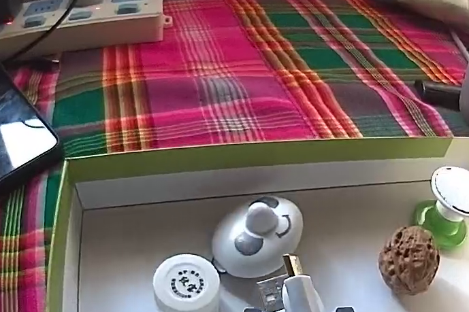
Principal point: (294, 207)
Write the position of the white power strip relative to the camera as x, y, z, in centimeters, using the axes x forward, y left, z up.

[26.6, 21.1, 15.1]

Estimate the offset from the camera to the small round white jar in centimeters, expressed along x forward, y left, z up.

[15.5, 4.2, -3.0]

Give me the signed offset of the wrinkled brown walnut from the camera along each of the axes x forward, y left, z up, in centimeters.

[17.8, -4.9, -2.0]

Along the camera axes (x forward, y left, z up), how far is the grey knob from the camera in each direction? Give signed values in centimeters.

[17.6, 1.7, -0.9]

